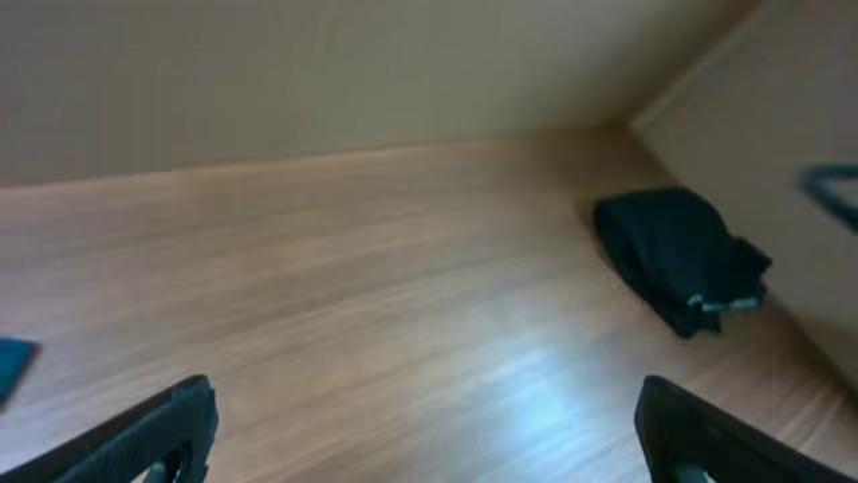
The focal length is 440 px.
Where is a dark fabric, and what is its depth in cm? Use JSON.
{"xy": [680, 259], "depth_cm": 68.7}
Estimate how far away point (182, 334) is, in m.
0.434
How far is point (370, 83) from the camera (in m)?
0.556
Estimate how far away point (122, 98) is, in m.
0.431
